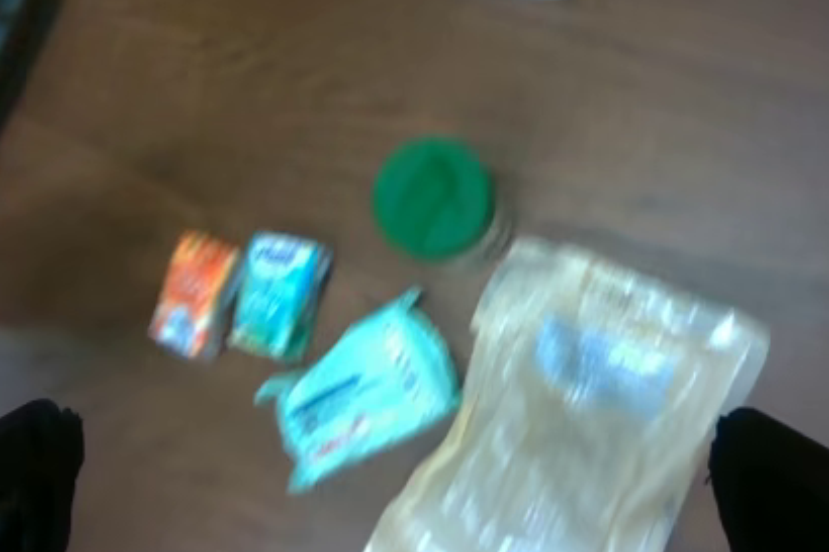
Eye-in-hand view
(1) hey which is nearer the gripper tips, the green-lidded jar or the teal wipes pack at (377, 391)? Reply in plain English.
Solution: Of the green-lidded jar and the teal wipes pack at (377, 391), the one closer to the gripper's fingertips is the green-lidded jar.
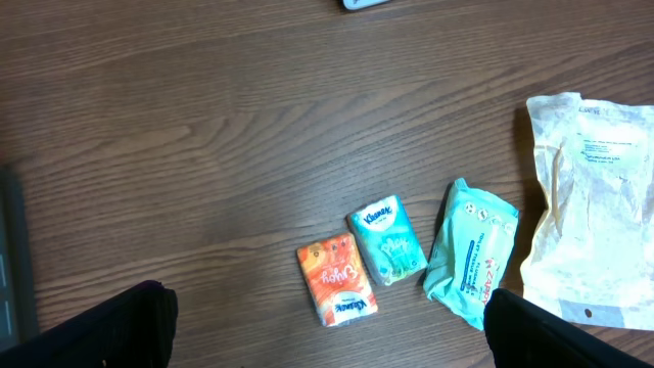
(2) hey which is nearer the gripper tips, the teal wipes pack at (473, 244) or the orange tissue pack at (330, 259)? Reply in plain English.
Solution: Of the teal wipes pack at (473, 244) and the orange tissue pack at (330, 259), the one closer to the gripper's fingertips is the orange tissue pack.
